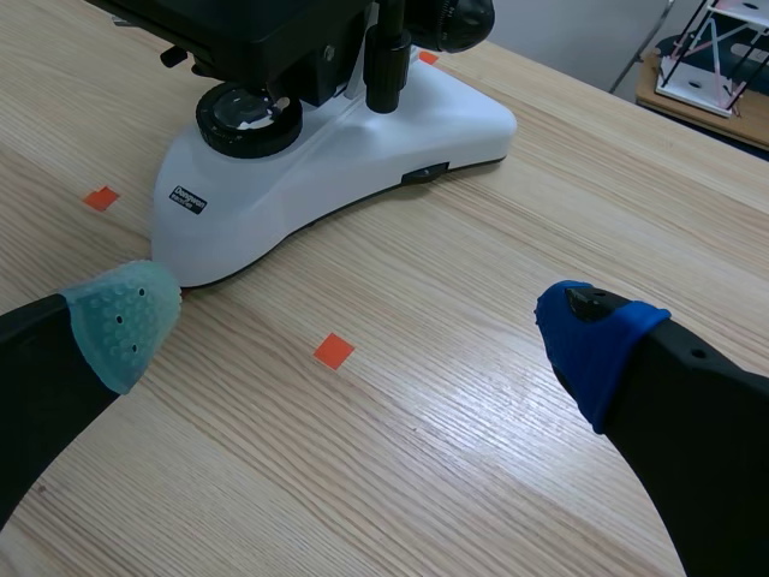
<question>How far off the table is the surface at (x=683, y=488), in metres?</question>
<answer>0.208</answer>
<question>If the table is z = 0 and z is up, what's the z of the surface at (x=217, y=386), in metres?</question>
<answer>0.000</answer>
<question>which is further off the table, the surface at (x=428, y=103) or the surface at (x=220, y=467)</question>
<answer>surface at (x=428, y=103)</answer>
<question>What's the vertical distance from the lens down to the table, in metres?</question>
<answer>0.285</answer>
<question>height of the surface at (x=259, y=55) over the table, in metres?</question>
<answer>0.180</answer>
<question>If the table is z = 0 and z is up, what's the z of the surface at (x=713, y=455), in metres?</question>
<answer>0.218</answer>
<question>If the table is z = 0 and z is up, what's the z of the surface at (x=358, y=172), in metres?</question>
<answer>0.044</answer>
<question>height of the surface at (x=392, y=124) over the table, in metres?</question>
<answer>0.059</answer>
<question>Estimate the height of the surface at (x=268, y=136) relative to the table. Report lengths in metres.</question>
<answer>0.085</answer>
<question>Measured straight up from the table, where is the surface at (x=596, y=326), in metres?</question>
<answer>0.205</answer>
